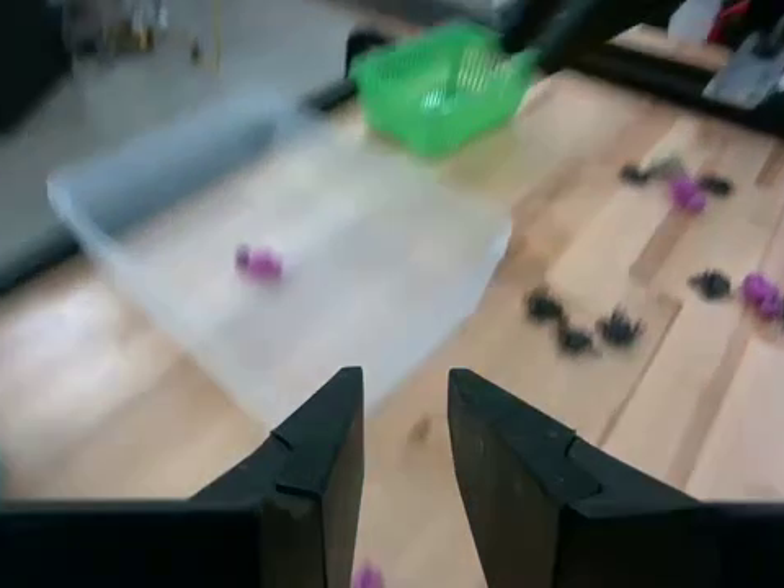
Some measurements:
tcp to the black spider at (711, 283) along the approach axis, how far 0.262 meters along the approach axis.
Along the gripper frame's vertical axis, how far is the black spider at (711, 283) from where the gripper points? Move the gripper 0.063 meters down.
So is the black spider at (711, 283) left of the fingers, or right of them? Right!
